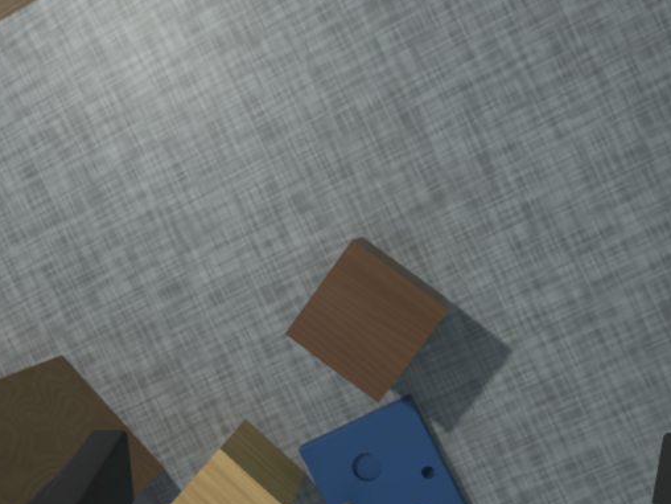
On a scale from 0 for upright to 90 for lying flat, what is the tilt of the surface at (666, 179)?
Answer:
90 deg
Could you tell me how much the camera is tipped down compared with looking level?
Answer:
82 deg
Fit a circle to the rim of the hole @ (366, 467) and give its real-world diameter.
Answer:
0.6 in
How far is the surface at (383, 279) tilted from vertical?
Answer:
90 deg
